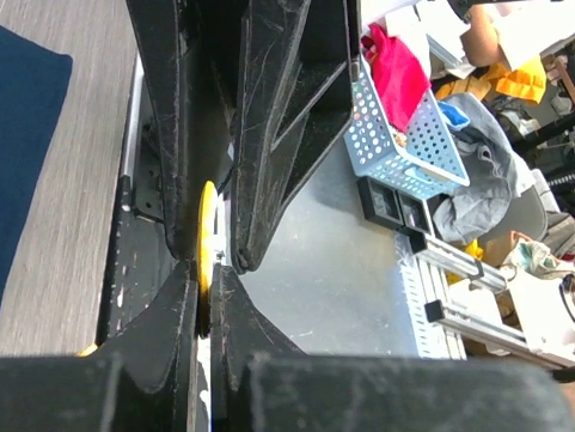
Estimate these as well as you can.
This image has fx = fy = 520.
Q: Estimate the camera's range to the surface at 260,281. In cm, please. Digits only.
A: 58.8
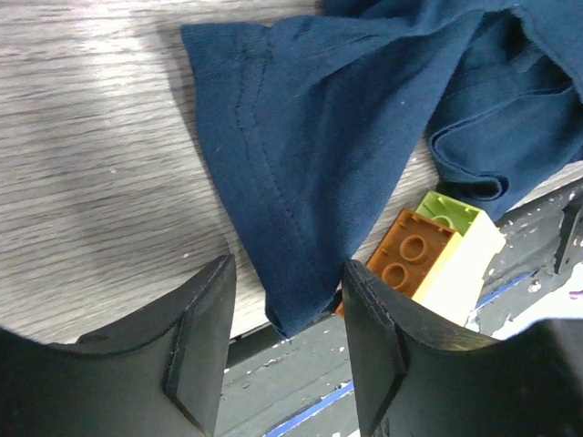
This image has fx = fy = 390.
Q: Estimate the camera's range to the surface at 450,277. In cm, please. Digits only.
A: 18.4
